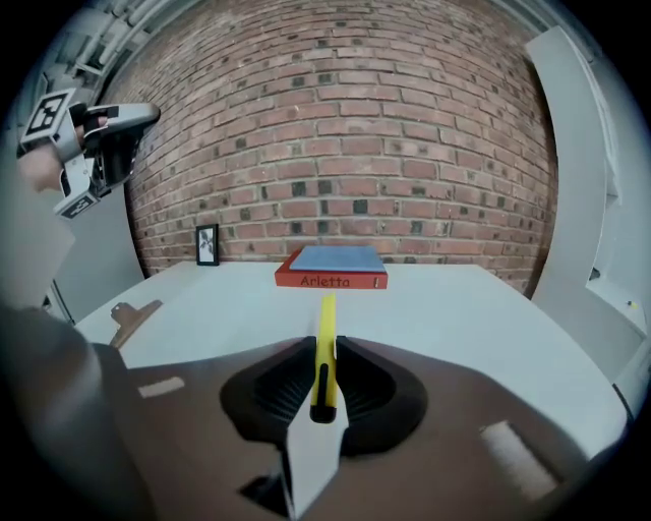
The straight-line distance between the thin yellow utility knife @ <326, 347> and pixel <433, 310> is 26.1 centimetres.
Along the camera's viewing axis, the thin yellow utility knife @ <326, 347> is 10.4 centimetres out.
Taking depth into account, pixel <213, 175> and pixel <293, 280> are 47.2 centimetres apart.
